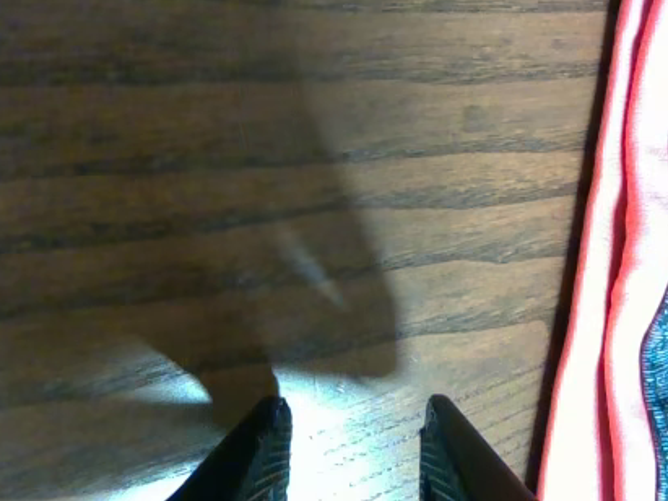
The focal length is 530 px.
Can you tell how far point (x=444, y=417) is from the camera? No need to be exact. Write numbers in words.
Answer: Eight centimetres
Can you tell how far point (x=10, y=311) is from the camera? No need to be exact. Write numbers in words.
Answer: Eight centimetres
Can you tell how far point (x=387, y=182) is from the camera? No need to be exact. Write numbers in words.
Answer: Nine centimetres
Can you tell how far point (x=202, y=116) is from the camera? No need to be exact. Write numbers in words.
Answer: Eight centimetres
